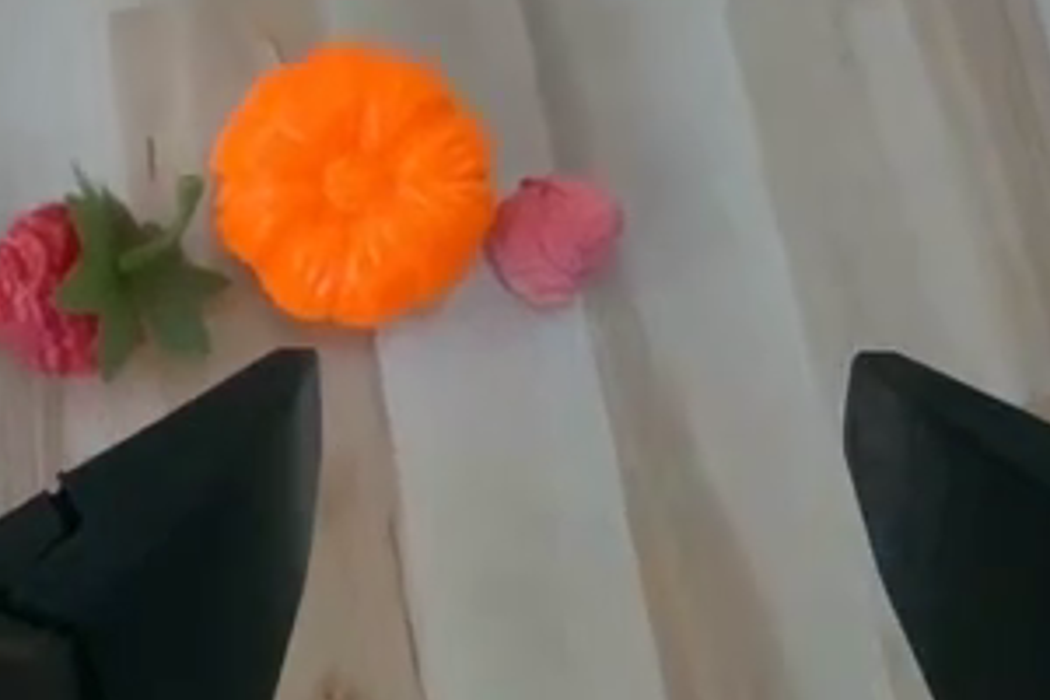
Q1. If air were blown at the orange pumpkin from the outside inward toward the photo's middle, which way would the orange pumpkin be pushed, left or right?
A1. right

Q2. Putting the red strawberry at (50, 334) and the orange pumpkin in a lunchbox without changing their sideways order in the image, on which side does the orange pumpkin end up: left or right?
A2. right

